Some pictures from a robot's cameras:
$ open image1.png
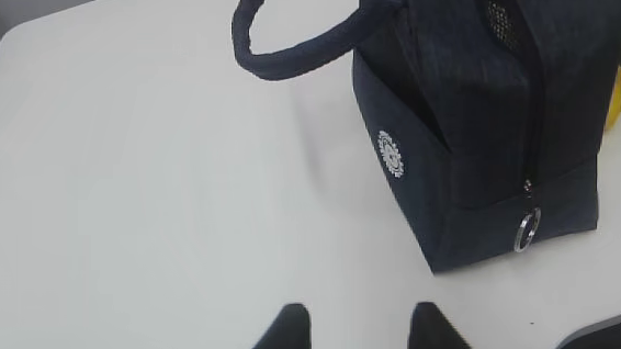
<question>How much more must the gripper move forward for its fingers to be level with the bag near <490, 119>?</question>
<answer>0.173 m</answer>
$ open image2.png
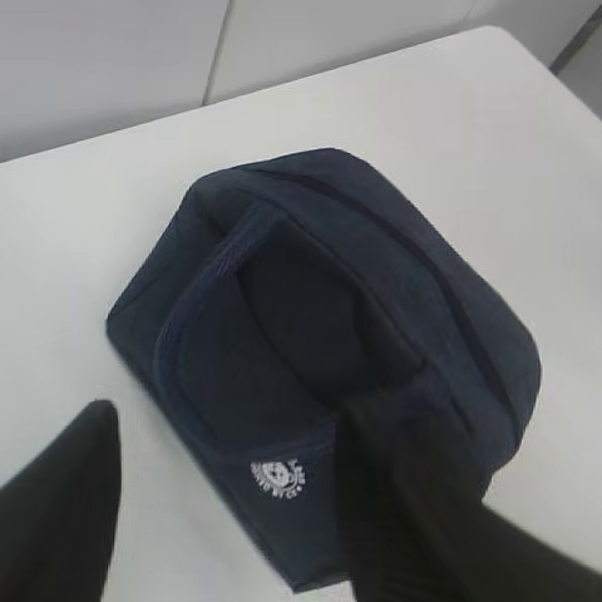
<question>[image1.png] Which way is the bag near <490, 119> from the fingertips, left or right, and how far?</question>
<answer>0.070 m right</answer>
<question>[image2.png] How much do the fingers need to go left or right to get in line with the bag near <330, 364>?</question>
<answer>0.053 m right</answer>
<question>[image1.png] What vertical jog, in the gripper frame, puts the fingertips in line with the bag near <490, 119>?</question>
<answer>0.012 m up</answer>
